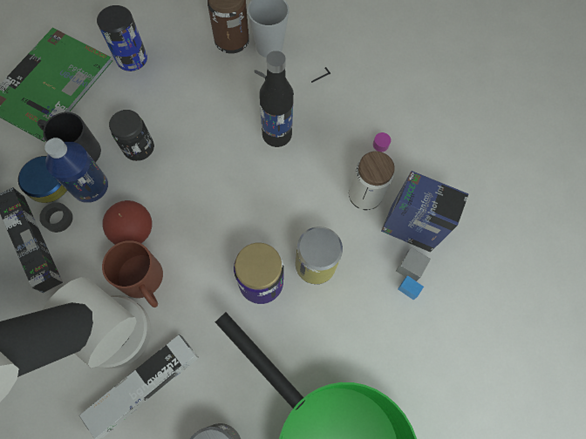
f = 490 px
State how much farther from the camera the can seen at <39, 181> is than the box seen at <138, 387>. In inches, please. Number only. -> 4.8
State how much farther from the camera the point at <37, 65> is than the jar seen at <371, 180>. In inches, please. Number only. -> 7.7
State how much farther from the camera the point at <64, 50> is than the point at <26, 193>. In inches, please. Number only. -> 5.3
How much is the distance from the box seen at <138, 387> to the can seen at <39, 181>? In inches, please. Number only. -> 16.5
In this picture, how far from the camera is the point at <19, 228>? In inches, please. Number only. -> 33.6
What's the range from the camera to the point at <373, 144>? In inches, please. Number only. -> 38.1
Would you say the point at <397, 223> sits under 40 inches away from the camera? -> Yes
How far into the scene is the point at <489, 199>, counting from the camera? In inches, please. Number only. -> 37.0
